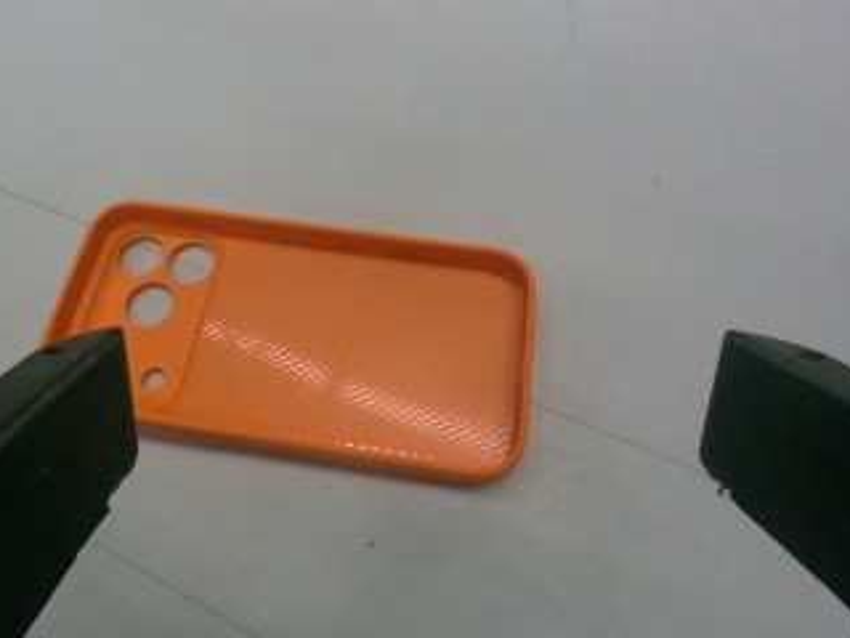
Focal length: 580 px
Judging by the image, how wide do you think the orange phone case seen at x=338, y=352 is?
About 3.0 in.
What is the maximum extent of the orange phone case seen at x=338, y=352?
Around 6.2 in long.
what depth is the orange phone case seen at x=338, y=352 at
It's roughly 7.4 in from the lens.
